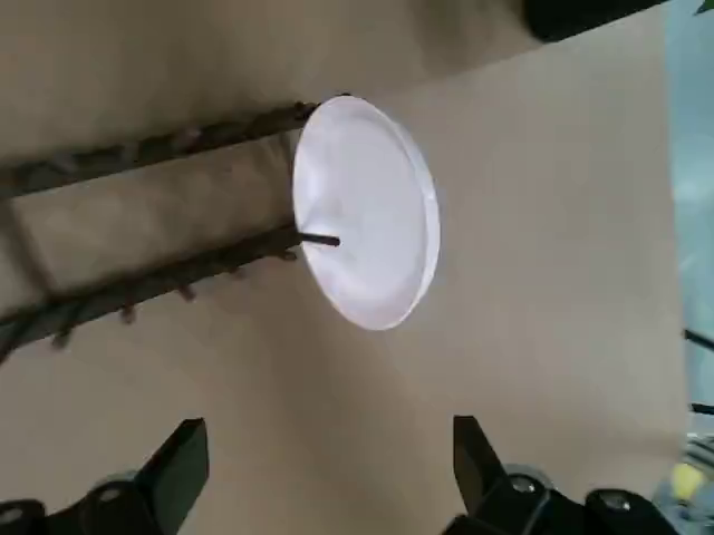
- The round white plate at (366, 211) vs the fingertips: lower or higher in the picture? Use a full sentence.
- The round white plate at (366, 211) is higher in the picture.
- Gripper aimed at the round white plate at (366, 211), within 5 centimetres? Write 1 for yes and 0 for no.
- 0
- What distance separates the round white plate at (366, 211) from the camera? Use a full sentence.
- The scene depth at the round white plate at (366, 211) is 34.2 centimetres.
